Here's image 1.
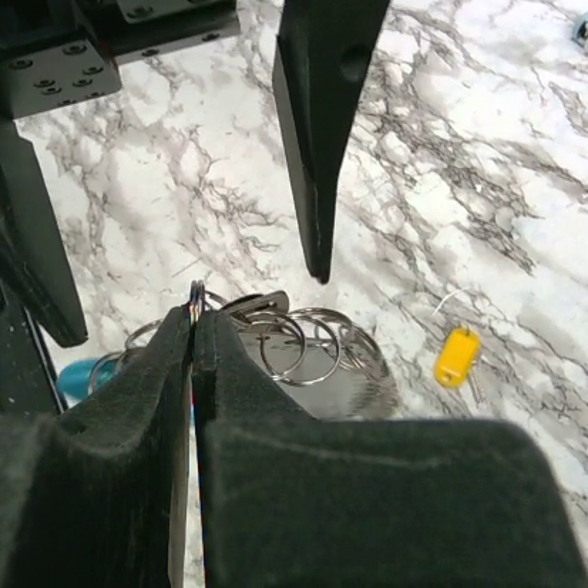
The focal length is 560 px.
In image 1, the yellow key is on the right.
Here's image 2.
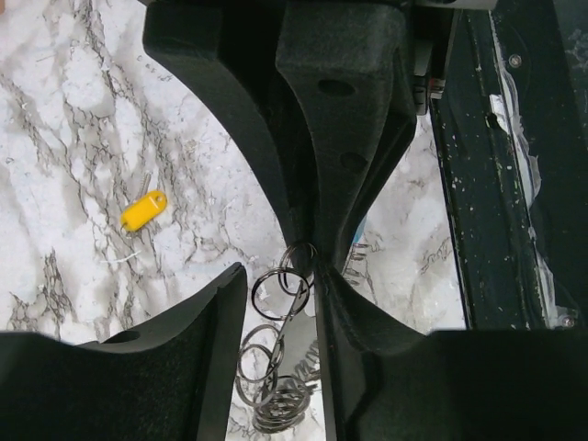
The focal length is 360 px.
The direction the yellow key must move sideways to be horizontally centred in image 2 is right.
